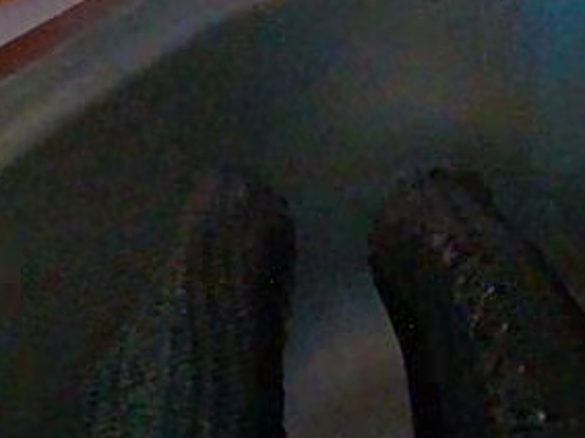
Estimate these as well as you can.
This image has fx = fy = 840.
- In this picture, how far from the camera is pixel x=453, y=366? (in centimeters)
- I'd estimate 7.2 centimeters.
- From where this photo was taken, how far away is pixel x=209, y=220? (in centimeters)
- Somewhere near 8.5 centimeters.
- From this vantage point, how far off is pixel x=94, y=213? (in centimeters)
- Approximately 21.6 centimeters.
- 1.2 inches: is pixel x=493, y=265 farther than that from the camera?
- yep
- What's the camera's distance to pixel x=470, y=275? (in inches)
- Somewhere near 3.0 inches.
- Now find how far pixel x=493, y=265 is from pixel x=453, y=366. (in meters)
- Around 0.010 meters.
